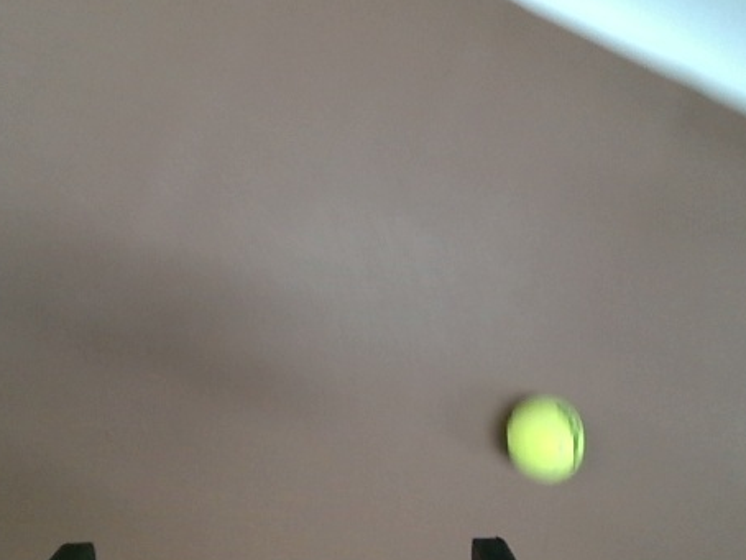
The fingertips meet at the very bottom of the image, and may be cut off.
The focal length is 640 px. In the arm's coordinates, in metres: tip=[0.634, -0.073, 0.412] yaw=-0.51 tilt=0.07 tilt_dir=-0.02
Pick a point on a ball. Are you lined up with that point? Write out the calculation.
Ball: pixel (544, 426)
Spot straight below the gripper: (281, 348)
Gap right in the picture ≈ 0.225 m
Gap up in the picture ≈ -0.068 m
Picture right, in the arm's axes = (cos(yaw), sin(yaw)) = (cos(-0.51), sin(-0.51)) = (0.873, -0.488)
Picture up, in the arm's axes = (-sin(yaw), cos(yaw)) = (0.488, 0.873)
Move = gap right × picture right + gap up × picture up = 0.225 × (0.873, -0.488) + (-0.068) × (0.488, 0.873) = (0.163, -0.169) m
Target = tip + move = (0.634, -0.073) + (0.163, -0.169) = (0.797, -0.242) m
Length of the move = √(0.163² + (-0.169)²) = 0.235 m
Lined up (within 0.02 m)? 0.235 ≥ 0.02, so no
